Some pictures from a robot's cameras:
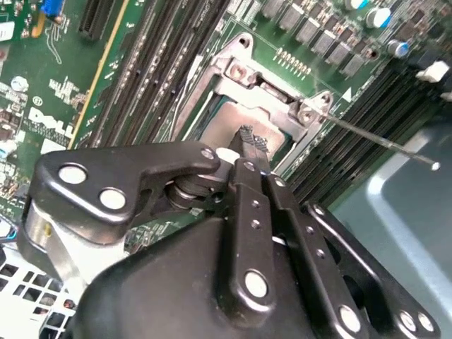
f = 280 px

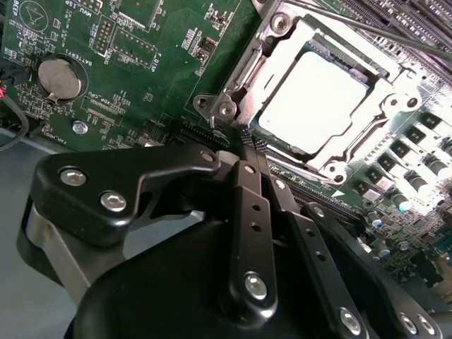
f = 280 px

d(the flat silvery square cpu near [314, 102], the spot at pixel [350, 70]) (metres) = 0.022
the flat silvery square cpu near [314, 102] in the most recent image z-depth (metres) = 0.137
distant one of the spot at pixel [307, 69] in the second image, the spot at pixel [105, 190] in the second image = spot at pixel [307, 69] in the second image
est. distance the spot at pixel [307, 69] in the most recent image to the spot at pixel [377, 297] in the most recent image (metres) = 0.096
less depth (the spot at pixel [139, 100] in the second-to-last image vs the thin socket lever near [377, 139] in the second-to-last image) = thin socket lever near [377, 139] in the second-to-last image
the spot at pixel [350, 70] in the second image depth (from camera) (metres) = 0.133
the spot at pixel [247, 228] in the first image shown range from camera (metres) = 0.078
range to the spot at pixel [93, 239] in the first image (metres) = 0.067
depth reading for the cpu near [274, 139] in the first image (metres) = 0.164
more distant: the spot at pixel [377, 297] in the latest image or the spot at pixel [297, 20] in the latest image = spot at pixel [297, 20] in the latest image
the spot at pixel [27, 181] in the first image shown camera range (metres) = 0.187
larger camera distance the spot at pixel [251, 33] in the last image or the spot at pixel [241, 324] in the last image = spot at pixel [251, 33] in the last image
